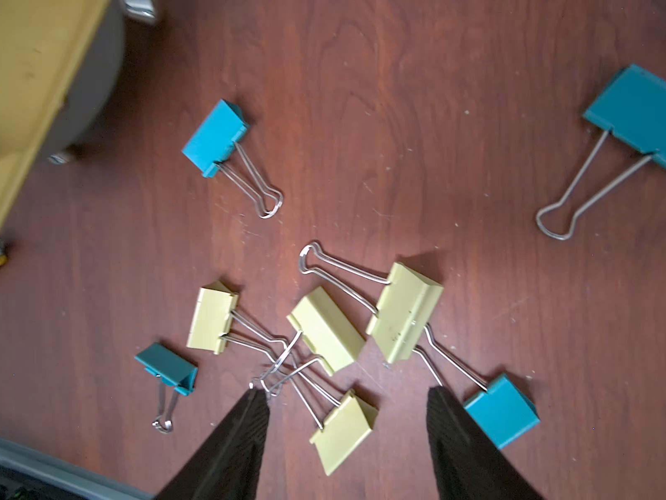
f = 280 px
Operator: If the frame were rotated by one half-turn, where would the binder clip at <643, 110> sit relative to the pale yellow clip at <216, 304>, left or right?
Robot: left
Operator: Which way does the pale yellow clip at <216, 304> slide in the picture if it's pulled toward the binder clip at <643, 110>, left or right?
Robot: right
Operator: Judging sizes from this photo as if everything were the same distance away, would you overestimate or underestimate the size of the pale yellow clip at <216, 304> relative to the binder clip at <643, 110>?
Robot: underestimate
